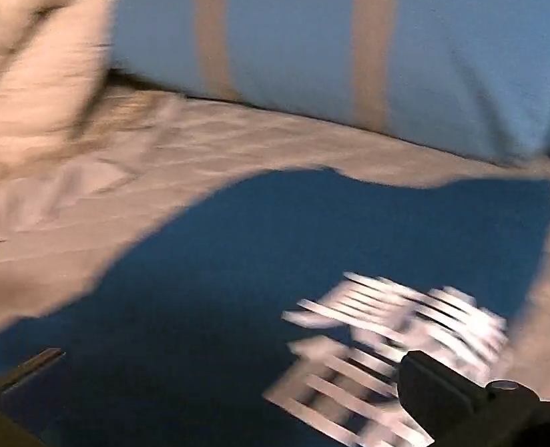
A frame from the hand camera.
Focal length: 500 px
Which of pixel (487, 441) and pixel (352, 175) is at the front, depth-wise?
pixel (487, 441)
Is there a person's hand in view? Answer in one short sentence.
No, no hand is visible.
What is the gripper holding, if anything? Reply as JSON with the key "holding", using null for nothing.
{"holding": null}
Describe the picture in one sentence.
A dark blue piece of fabric with a white printed design lies on a light quilted surface, with a blue item with tan stripes behind it and dark gripper tips at the bottom edges.
